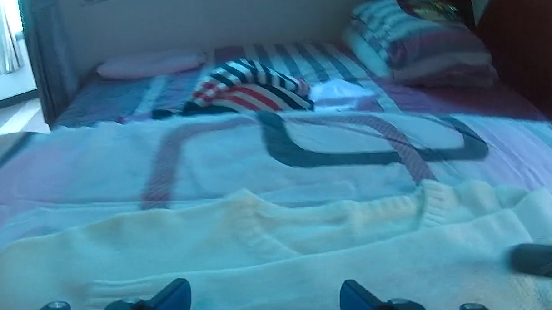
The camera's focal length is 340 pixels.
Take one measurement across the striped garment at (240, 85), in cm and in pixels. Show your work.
Actual size ≈ 29.2 cm
Edge pixels: (195, 88), (306, 83)
Size in pixels = √((306 − 195)² + (88 − 83)²) = 111 px
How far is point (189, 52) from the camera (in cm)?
150.5
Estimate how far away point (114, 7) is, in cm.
140.5
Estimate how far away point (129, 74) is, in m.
1.36
